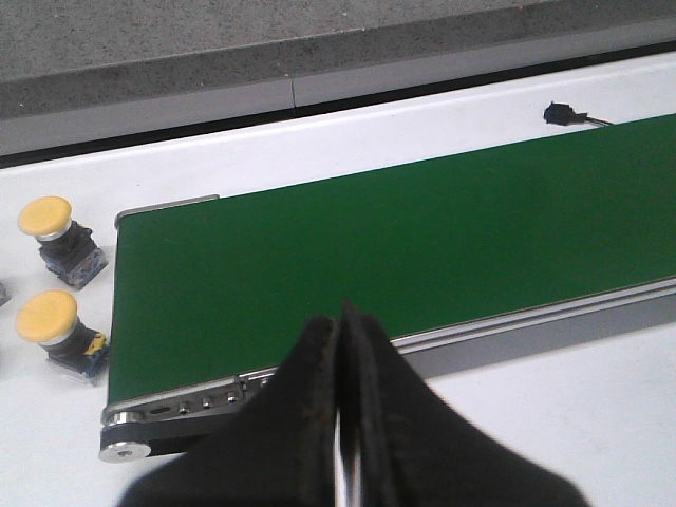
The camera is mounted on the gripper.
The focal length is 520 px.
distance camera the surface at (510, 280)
13.6 inches
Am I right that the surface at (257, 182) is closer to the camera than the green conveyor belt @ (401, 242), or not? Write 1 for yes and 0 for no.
0
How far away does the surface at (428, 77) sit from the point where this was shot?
22.7 inches
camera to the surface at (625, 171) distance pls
15.8 inches
